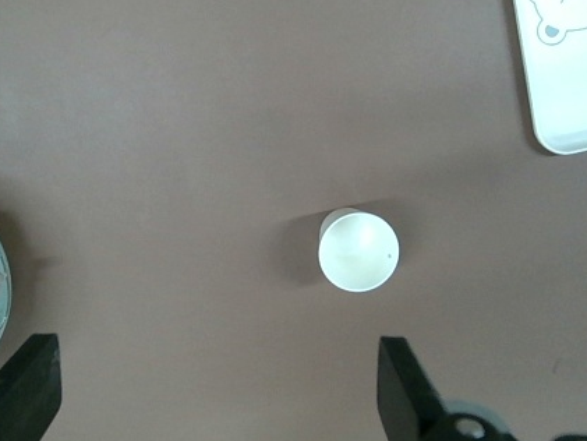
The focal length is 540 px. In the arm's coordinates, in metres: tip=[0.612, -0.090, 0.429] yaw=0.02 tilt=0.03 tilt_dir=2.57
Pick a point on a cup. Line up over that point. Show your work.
Cup: at (357, 244)
Going straight down, the gripper lands at: (254, 189)
Error right in the picture ≈ 0.100 m
Error up in the picture ≈ -0.046 m
Picture right, in the arm's axes = (cos(yaw), sin(yaw)) = (cos(0.02), sin(0.02)) = (1.000, 0.020)
Picture up, in the arm's axes = (-sin(yaw), cos(yaw)) = (-0.020, 1.000)
Move = error right * picture right + error up * picture up = 0.100 * (1.000, 0.020) + (-0.046) * (-0.020, 1.000) = (0.101, -0.044) m
Goal = tip + move = (0.612, -0.090) + (0.101, -0.044) = (0.713, -0.134) m
Distance to move = sqrt(0.101^2 + (-0.044)^2) = 0.110 m
Lined up to begin with (within 0.02 m)? 0.110 >= 0.02, so no
